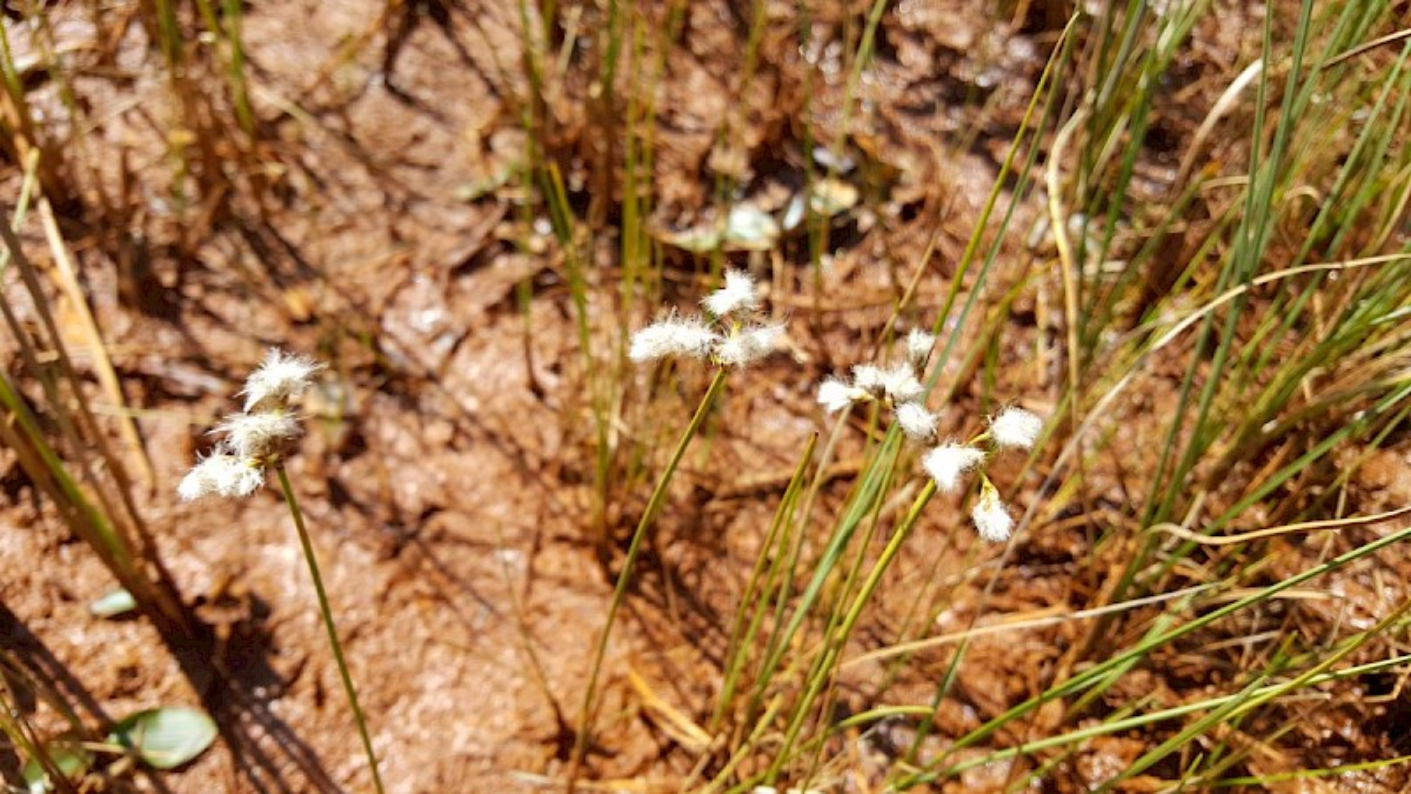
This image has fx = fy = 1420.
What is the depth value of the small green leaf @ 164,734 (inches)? 14.4 in
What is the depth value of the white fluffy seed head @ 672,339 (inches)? 10.5 in
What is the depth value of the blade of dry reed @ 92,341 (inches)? 16.9 in
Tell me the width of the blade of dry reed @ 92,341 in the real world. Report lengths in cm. 0.5 cm
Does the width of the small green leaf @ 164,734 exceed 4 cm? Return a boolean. False
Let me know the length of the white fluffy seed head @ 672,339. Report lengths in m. 0.017 m
